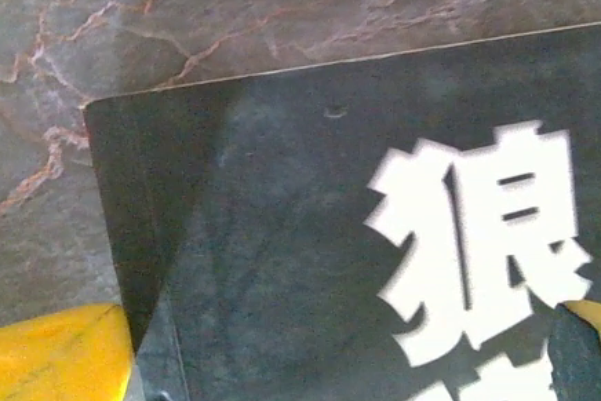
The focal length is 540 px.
tool tip to the black book near [353, 240] = 2 centimetres.
